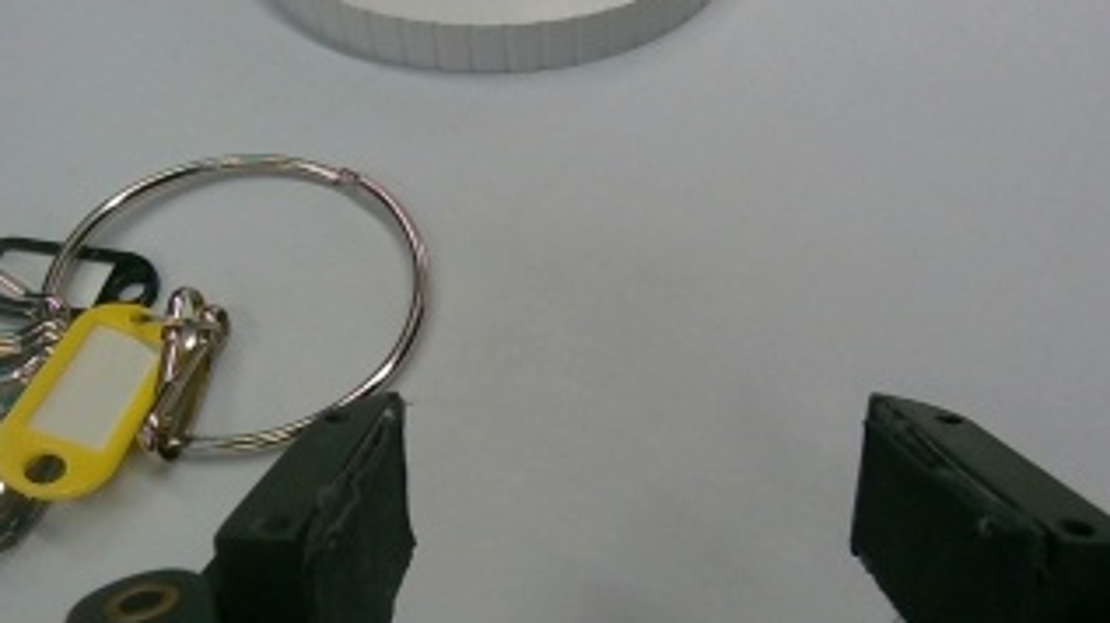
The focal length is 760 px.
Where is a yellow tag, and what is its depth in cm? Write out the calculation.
Location: (68, 428)
Edge pixels: (27, 494), (146, 316)
Size in pixels = sqrt((146 - 27)^2 + (494 - 316)^2) = 214 px
True size: about 4.5 cm
Distance from the camera = focal length * true size / size in pixels = 760 * 4.5 / 214 = 16.0 cm
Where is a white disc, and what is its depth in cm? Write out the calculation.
Location: (467, 26)
Edge pixels: (306, 28), (677, 28)
Size in pixels = 677 - 306 = 371 px
True size: about 11.3 cm
Distance from the camera = focal length * true size / size in pixels = 760 * 11.3 / 371 = 23.1 cm
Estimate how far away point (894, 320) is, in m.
0.184
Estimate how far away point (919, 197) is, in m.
0.204
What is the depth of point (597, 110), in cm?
21.8
